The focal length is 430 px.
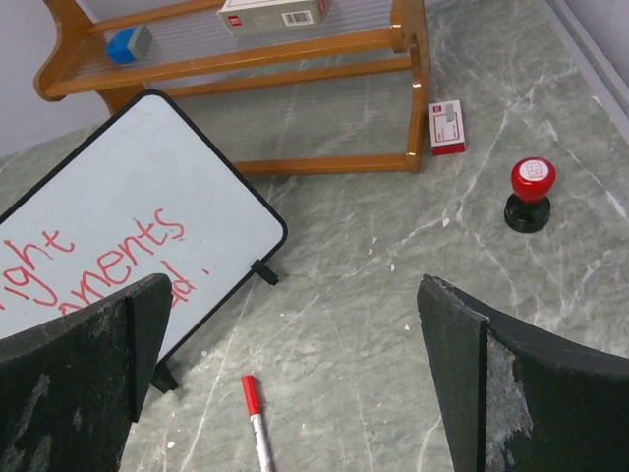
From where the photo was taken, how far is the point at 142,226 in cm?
42.5

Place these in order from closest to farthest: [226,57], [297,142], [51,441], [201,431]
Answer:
[51,441] < [201,431] < [226,57] < [297,142]

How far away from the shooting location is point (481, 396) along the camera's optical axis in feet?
0.31

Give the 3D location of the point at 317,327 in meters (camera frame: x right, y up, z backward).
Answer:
(0.003, -0.095, -0.443)

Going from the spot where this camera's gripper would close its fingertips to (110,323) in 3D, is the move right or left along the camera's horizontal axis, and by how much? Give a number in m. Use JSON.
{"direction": "left", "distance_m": 0.044}

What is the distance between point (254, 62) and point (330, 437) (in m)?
0.38

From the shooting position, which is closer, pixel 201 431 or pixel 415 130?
pixel 201 431

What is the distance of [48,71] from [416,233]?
20.92 inches

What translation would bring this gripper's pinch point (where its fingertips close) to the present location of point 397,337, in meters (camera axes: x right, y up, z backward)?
(0.087, -0.080, -0.263)

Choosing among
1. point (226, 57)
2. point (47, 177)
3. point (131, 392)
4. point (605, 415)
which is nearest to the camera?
point (605, 415)

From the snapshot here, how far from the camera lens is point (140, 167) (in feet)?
1.36

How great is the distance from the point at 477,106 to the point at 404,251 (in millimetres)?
213

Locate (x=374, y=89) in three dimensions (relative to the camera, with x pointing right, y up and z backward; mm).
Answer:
(84, 202, -590)

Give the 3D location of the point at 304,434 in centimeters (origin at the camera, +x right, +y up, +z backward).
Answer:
(-1.0, -18.4, -39.5)

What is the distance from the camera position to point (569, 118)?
0.47 metres

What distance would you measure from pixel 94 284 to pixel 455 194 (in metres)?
0.39

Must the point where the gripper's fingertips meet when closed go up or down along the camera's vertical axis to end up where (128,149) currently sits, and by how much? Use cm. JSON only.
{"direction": "up", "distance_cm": 10.1}

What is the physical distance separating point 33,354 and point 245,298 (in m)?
0.41

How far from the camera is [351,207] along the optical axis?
1.658ft

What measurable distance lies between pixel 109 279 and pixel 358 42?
1.106 feet

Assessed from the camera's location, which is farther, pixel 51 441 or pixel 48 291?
pixel 48 291

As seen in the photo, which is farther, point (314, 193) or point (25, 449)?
point (314, 193)

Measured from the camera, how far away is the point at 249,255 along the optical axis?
0.47 m

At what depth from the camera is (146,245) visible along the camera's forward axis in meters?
0.43

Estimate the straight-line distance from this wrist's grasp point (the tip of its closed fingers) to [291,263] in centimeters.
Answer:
34.6

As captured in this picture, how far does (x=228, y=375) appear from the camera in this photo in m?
0.45

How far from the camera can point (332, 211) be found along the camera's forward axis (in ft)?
1.68
